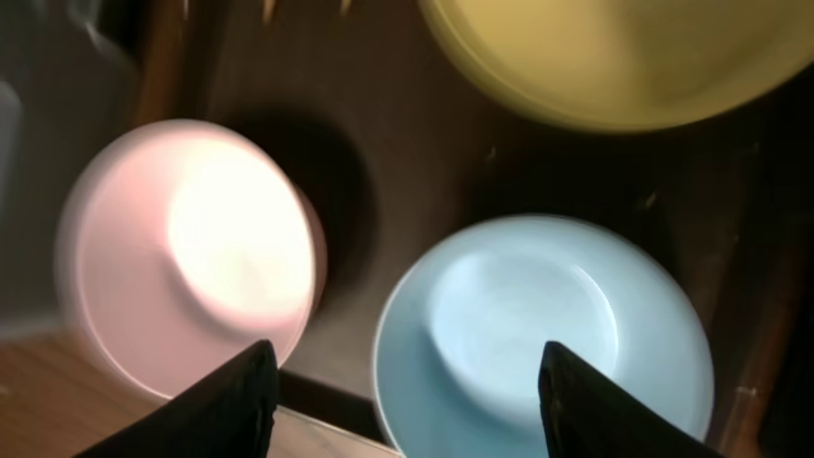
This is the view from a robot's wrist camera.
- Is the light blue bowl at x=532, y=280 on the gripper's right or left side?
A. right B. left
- A
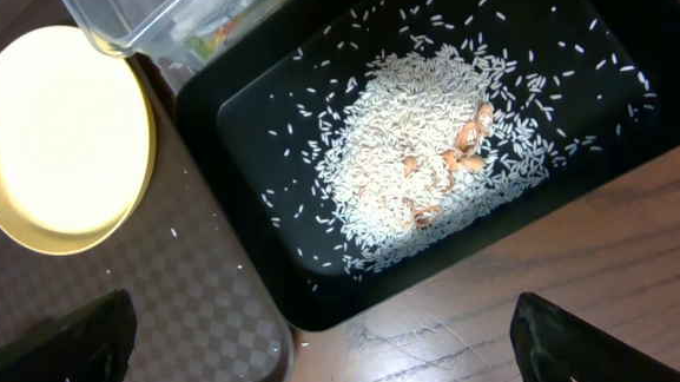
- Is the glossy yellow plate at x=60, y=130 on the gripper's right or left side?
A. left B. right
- A
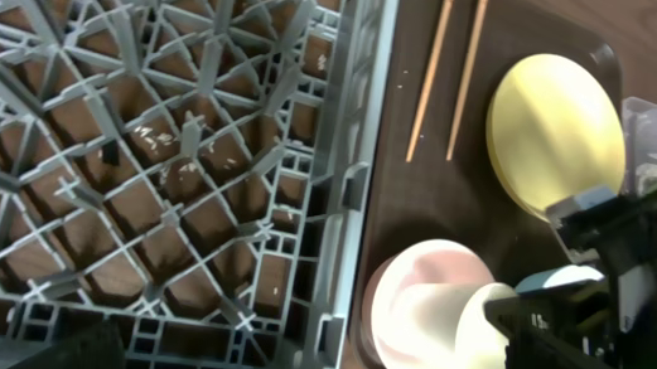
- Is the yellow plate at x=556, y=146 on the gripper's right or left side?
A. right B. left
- A
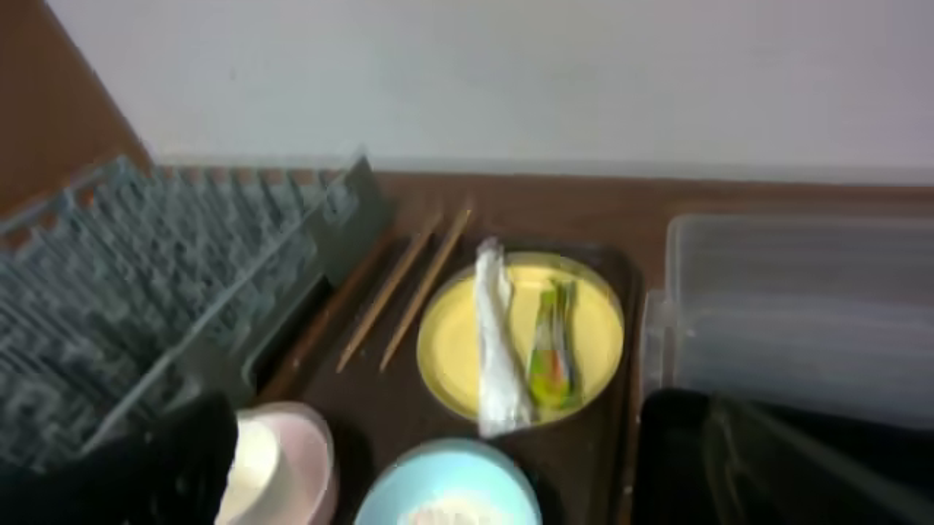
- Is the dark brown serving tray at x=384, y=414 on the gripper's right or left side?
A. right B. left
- B
